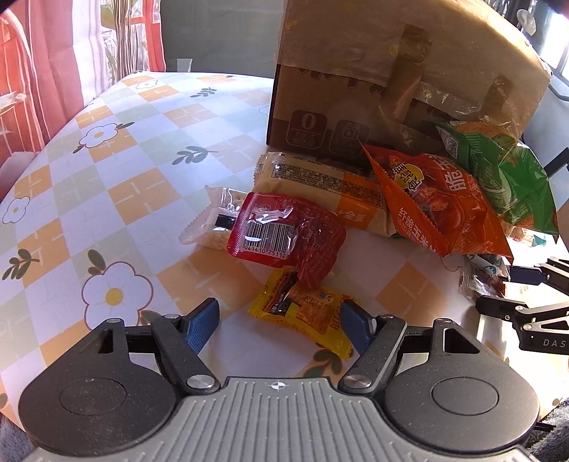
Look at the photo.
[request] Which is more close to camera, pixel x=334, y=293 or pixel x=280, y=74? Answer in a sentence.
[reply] Pixel x=334, y=293 is closer to the camera.
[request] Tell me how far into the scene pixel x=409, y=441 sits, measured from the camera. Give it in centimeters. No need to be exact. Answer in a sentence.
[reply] The depth is 4 cm.
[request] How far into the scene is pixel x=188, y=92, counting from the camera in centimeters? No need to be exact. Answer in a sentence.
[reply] The depth is 35 cm.
